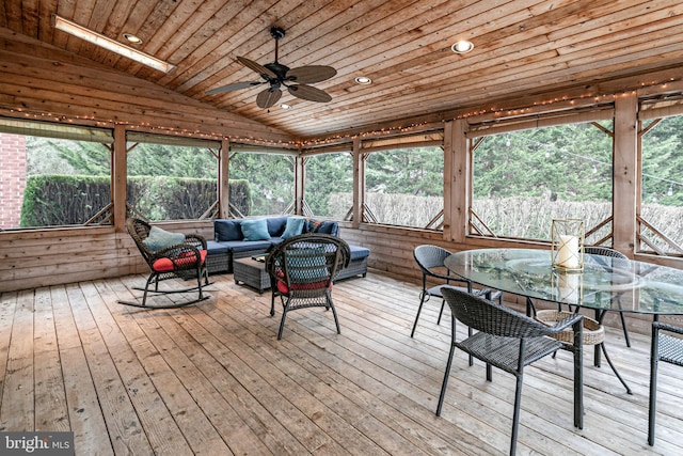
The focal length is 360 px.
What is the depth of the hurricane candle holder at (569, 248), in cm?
244.5
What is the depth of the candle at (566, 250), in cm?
243.8
